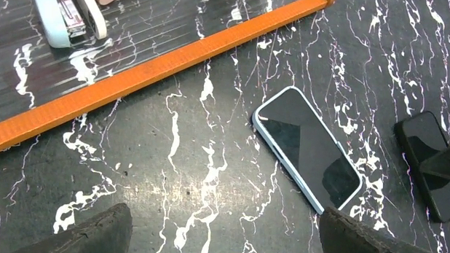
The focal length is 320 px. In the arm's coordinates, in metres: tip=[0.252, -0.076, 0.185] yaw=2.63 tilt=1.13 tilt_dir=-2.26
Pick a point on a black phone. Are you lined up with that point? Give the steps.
Black phone: at (418, 130)
Where the gripper would land if lowered straight down: (165, 227)
Error right in the image: about 0.343 m
Error up in the image: about 0.140 m
Image right, in the arm's axes = (cos(yaw), sin(yaw)) = (cos(2.63), sin(2.63)) = (-0.872, 0.490)
Image up, in the arm's axes = (-sin(yaw), cos(yaw)) = (-0.490, -0.872)
Move = error right * image right + error up * image up = 0.343 * (-0.872, 0.490) + 0.140 * (-0.490, -0.872) = (-0.368, 0.046) m
Target = tip + move = (0.252, -0.076) + (-0.368, 0.046) = (-0.116, -0.030) m
Distance to move = sqrt((-0.368)^2 + 0.046^2) = 0.371 m
Lined up (within 0.02 m)? 0.371 >= 0.02, so no
